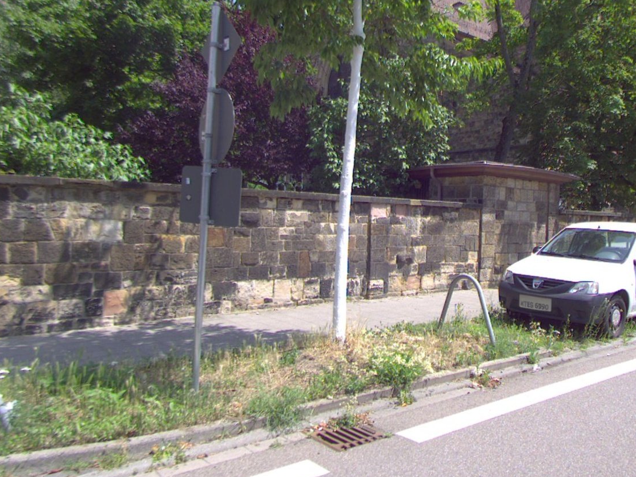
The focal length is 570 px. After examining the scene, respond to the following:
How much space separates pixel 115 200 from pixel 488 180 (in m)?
7.58

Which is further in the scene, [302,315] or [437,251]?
[437,251]

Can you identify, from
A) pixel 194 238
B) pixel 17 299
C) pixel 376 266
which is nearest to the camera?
pixel 17 299

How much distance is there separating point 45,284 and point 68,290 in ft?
0.85

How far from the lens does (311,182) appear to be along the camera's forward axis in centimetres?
1312

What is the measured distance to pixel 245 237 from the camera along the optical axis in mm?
8777

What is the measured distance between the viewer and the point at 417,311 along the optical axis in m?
8.66

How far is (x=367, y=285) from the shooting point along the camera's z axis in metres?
10.0

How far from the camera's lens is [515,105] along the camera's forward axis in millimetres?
15456

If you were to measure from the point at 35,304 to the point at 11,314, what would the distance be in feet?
0.87

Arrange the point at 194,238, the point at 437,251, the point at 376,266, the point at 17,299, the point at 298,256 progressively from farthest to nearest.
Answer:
the point at 437,251 > the point at 376,266 > the point at 298,256 > the point at 194,238 > the point at 17,299

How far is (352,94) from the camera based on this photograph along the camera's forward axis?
19.0ft

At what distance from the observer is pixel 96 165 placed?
11.5 m

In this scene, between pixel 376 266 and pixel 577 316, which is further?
pixel 376 266

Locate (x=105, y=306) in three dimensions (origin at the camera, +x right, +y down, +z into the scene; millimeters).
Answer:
(-2706, 831, 7715)

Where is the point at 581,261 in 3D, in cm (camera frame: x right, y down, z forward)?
(374, 32, 774)

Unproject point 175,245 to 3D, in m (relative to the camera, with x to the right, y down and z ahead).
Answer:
(-1.95, 0.10, 8.20)

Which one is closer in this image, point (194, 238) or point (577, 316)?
point (577, 316)

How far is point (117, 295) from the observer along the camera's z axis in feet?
25.6

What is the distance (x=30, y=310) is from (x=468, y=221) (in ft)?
26.2

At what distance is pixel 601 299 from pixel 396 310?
3016 mm

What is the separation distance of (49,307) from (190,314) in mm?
1739

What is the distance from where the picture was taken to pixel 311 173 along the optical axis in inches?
510
